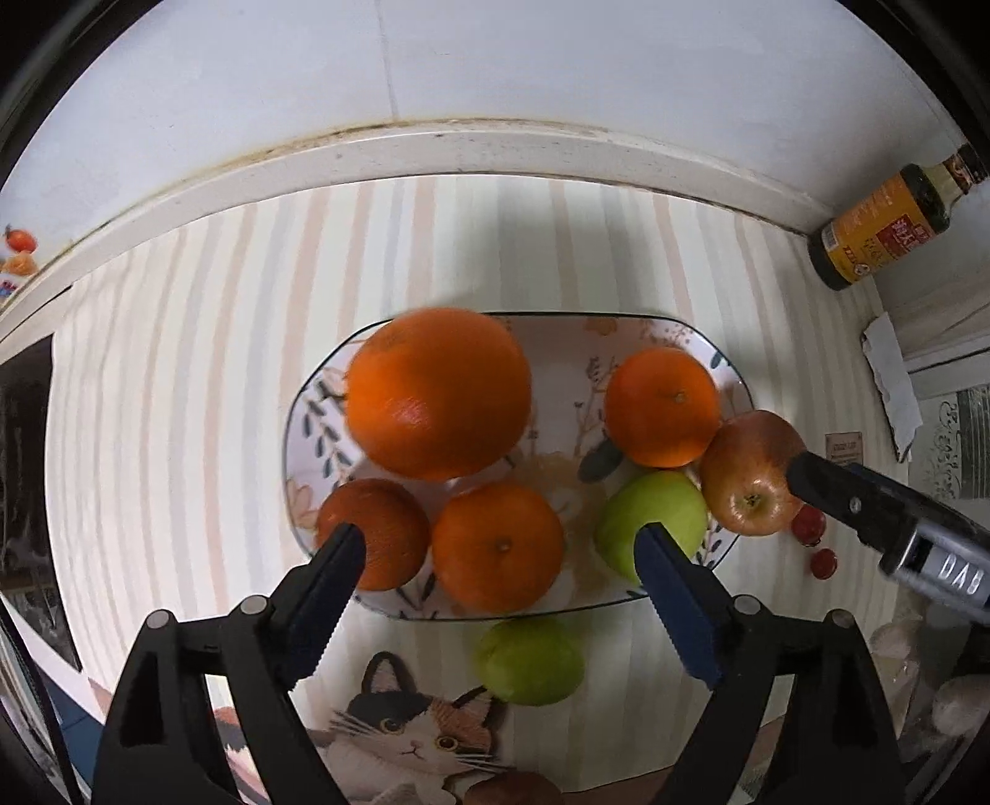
<question>If my eyes are on the mandarin seen at (499, 547) and I'm where the camera is, should I glance left or right to spot the apple?</question>
<answer>right</answer>
<question>If the photo were rotated 90 degrees clockwise, would the mandarin seen at (499, 547) appear below or above the apple?</question>
<answer>above</answer>
